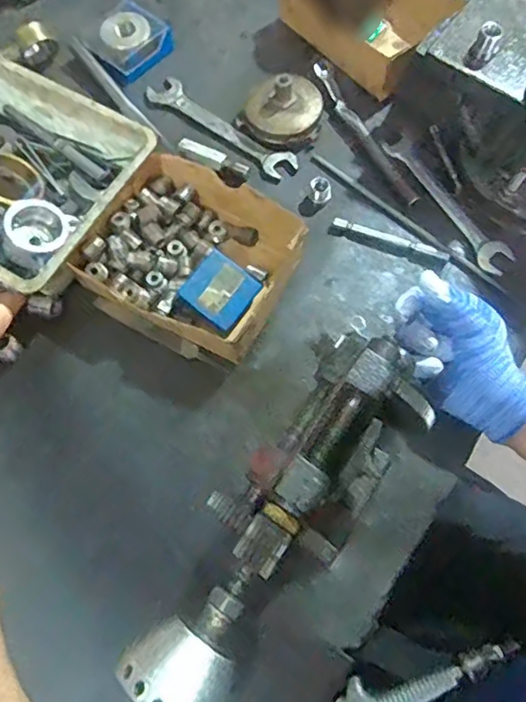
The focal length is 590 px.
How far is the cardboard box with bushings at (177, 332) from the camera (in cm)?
50.4
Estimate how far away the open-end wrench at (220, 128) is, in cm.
58.6
